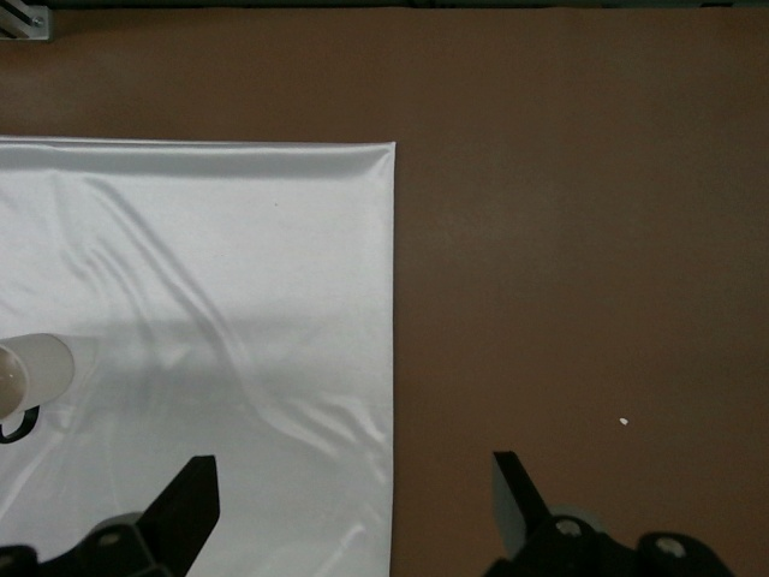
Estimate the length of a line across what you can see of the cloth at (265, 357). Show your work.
Real span: about 40.4 cm
Edge pixels: (76, 357), (391, 358)
Span in the image = sqrt((391 - 76)^2 + (358 - 357)^2) = 315 px
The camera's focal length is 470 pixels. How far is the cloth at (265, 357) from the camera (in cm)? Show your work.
Depth = focal length * real span / span in the image = 470 * 40.4 / 315 = 60.3 cm
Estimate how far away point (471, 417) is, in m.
0.598
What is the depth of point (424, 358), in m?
0.595
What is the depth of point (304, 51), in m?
0.575
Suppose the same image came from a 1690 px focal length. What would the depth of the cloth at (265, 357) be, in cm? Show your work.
Depth = focal length * real span / span in the image = 1690 * 40.4 / 315 = 216.7 cm
